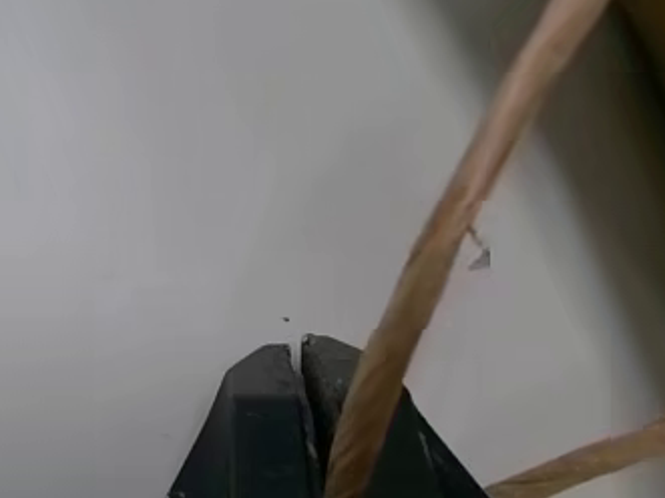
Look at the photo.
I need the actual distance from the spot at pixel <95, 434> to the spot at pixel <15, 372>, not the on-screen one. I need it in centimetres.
1.2 cm
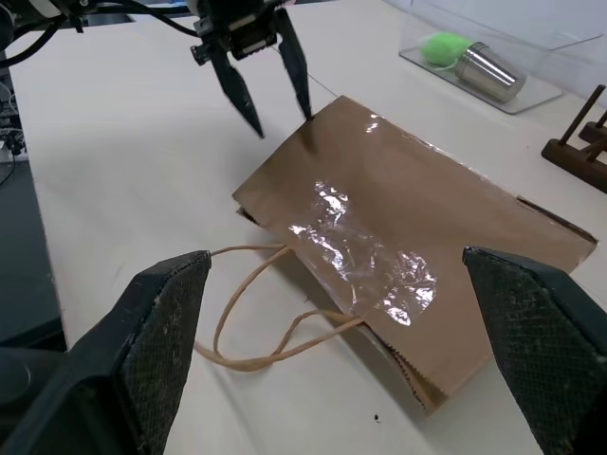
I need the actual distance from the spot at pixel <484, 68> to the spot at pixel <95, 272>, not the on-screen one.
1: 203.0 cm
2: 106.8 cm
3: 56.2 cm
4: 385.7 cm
3
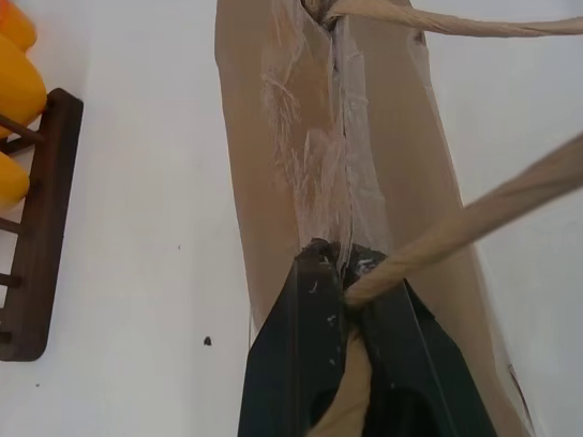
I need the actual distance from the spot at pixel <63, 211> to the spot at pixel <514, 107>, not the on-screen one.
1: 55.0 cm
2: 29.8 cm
2
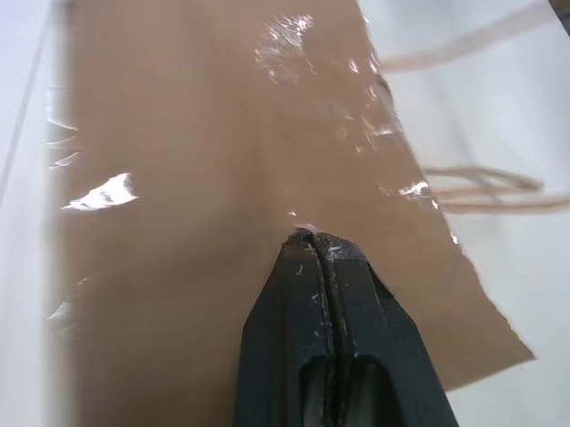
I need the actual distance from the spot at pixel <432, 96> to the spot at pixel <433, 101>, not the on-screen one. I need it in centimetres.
0.4 cm
